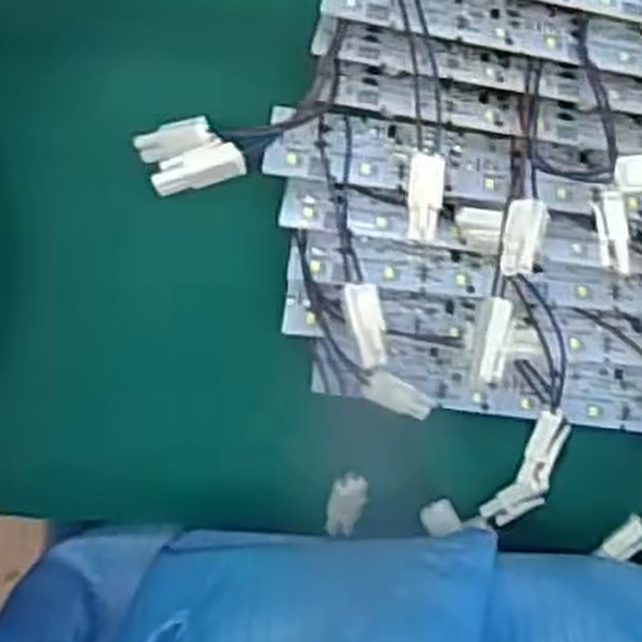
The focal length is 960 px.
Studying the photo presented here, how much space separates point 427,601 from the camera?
275 mm

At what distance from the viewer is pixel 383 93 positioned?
0.990ft

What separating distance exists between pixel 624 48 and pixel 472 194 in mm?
68

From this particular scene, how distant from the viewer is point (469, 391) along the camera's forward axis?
13.18 inches

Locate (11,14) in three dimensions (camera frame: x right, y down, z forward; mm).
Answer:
(-99, -100, 320)

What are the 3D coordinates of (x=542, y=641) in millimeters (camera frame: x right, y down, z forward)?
(63, 89, 278)

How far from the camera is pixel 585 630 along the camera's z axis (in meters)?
0.28

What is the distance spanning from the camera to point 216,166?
0.943 ft

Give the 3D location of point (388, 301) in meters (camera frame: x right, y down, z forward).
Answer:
(0.024, -0.007, 0.325)

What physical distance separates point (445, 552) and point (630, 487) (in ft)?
0.27

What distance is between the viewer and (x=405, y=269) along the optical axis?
31.8cm

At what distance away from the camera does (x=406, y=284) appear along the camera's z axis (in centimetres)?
31.7

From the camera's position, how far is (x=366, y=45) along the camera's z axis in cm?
29.8

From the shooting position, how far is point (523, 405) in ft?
1.09
